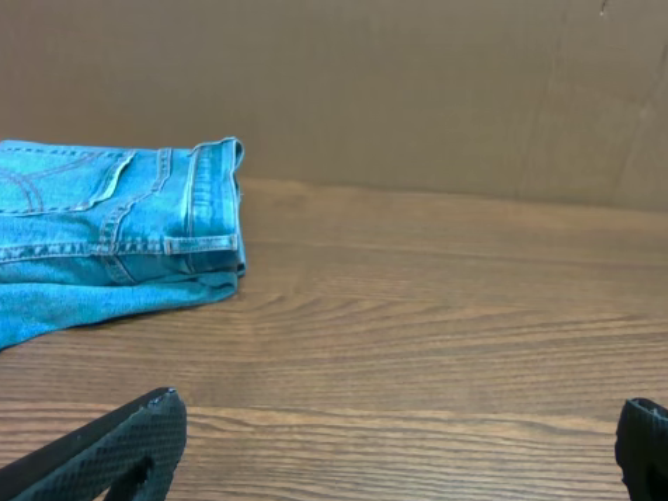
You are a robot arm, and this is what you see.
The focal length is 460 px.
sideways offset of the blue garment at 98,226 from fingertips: left by 22.3 centimetres
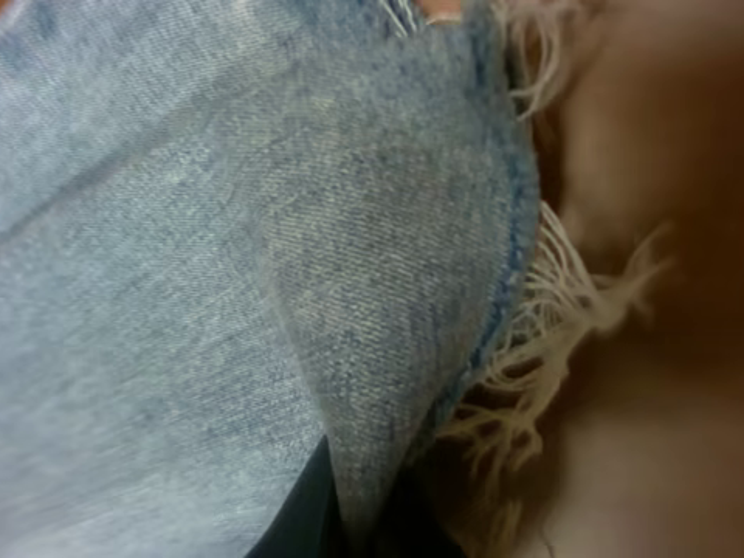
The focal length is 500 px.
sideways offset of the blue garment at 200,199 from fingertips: left by 3.9 centimetres
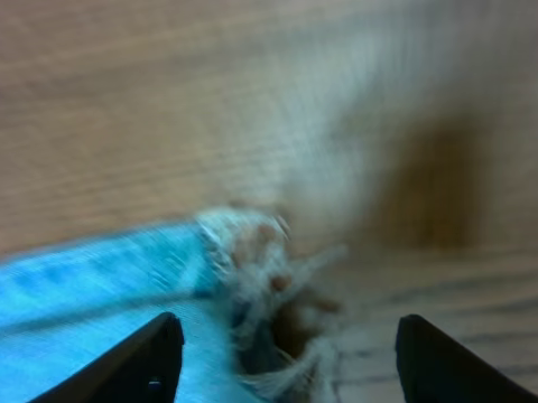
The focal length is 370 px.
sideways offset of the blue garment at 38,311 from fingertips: left by 11.3 centimetres
